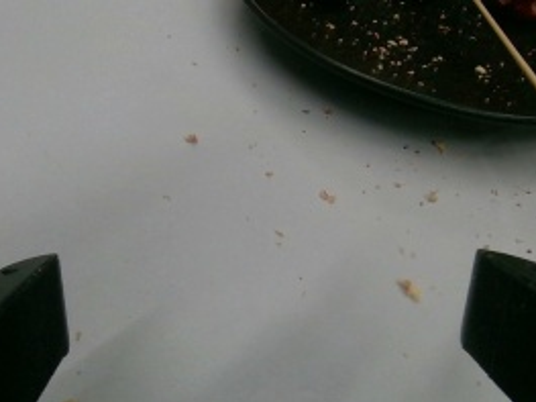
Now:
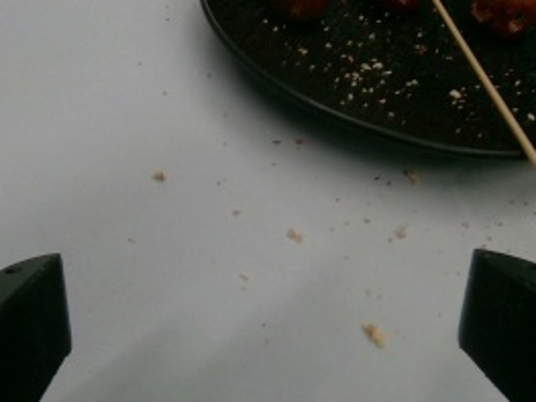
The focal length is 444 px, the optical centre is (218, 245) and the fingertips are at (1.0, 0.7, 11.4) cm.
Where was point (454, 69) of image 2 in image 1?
[478, 48]
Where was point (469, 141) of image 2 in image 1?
[500, 108]
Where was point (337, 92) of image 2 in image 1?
[366, 63]
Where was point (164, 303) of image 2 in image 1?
[200, 255]
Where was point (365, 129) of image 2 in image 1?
[397, 93]
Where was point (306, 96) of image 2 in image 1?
[338, 62]
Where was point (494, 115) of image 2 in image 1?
[522, 88]
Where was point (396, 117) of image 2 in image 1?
[425, 86]
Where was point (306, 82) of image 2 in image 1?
[336, 52]
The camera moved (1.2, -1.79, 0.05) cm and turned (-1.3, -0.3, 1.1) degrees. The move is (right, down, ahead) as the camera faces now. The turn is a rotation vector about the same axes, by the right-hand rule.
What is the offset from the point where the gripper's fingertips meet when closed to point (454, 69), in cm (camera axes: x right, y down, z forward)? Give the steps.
In image 1: (478, 48)
Lens distortion: small
With the camera's turn undone = (478, 48) rotated by (1.3, 0.3, -1.1) degrees = (480, 30)
Disparity in y = 30 − 69 = -39 px
Pixels from centre = 30 − 245 = -215 px
Depth = (focal length × move down − pixels from centre × move ahead) ÷ disparity = (444 × (-1.79) − (-215) × 0.05) ÷ (-39) = (-794.76 − (-10.75)) ÷ (-39) = -784.01 ÷ (-39) = 20.1 cm
Right of the camera = (x − centre x) × depth ÷ focal length = (454 − 218) × 20.1 ÷ 444 = 10.7 cm
Down from the camera = (y − centre y) × depth ÷ focal length = (69 − 245) × 20.1 ÷ 444 = -8.0 cm
Offset = (right, down, depth) − fingertips = (10.7, -8.0, 20.1) − (1.0, 0.7, 11.4) = (9.7, -8.7, 8.7) cm
Between the fingers? no
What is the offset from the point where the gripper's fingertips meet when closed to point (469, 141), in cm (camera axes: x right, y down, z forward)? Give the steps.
In image 1: (500, 108)
Lens distortion: small
With the camera's turn undone = (500, 108) rotated by (1.3, 0.3, -1.1) degrees = (503, 91)
Disparity in y = 91 − 141 = -50 px
Pixels from centre = 91 − 245 = -154 px
Depth = (focal length × move down − pixels from centre × move ahead) ÷ disparity = (444 × (-1.79) − (-154) × 0.05) ÷ (-50) = (-794.76 − (-7.7)) ÷ (-50) = -787.06 ÷ (-50) = 15.7 cm
Right of the camera = (x − centre x) × depth ÷ focal length = (469 − 218) × 15.7 ÷ 444 = 8.9 cm
Down from the camera = (y − centre y) × depth ÷ focal length = (141 − 245) × 15.7 ÷ 444 = -3.7 cm
Offset = (right, down, depth) − fingertips = (8.9, -3.7, 15.7) − (1.0, 0.7, 11.4) = (7.9, -4.4, 4.3) cm
Between the fingers? no
